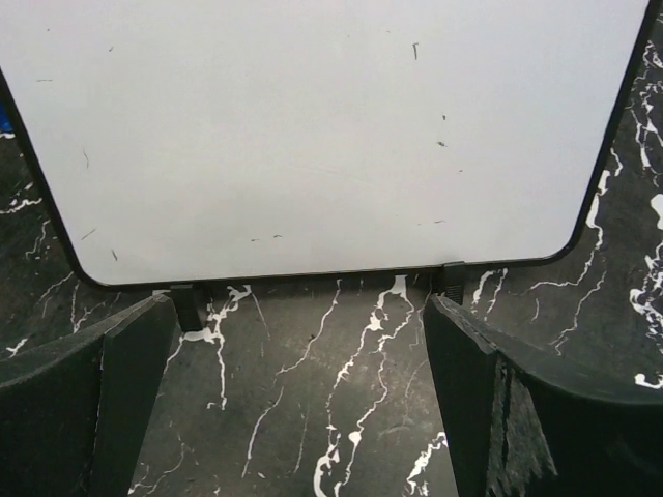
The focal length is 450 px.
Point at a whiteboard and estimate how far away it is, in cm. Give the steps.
Location: (271, 137)
Edges: (28, 142), (602, 142)
Size in pixels = 602 - 28 = 574 px
True size ≈ 28.8 cm
Depth = focal length × true size / size in pixels = 450 × 28.8 / 574 = 22.6 cm
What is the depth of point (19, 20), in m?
0.185
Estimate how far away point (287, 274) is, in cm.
26.8
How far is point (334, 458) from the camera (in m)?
0.257
